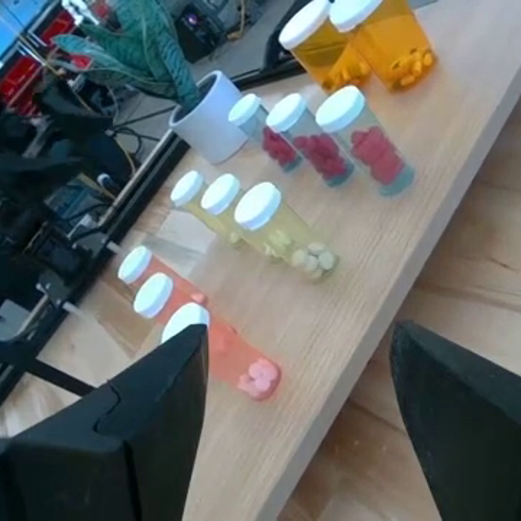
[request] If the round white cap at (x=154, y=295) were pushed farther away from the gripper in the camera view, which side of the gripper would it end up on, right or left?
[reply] Left
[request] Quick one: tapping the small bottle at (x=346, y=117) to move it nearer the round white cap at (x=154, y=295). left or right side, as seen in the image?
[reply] Right
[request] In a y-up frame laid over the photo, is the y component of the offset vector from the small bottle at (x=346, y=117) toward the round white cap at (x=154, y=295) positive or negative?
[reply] Negative
